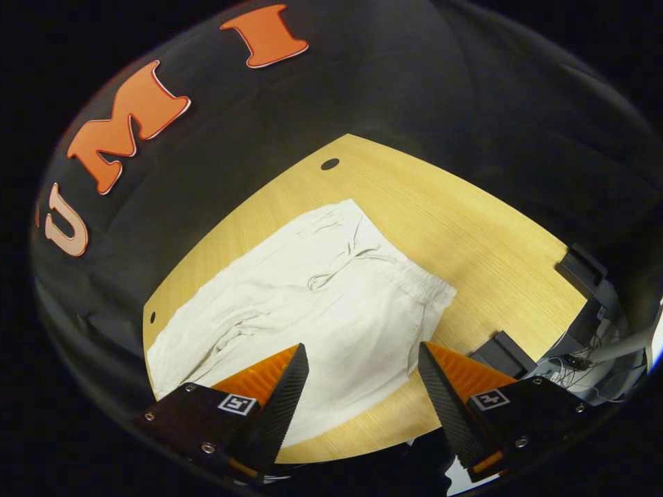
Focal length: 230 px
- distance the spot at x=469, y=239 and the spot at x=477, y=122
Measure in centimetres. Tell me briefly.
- Roughly 56.1 cm.
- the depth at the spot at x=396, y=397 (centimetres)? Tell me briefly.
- I'd say 20.0 cm.
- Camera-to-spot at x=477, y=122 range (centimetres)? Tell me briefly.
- About 48.8 cm.
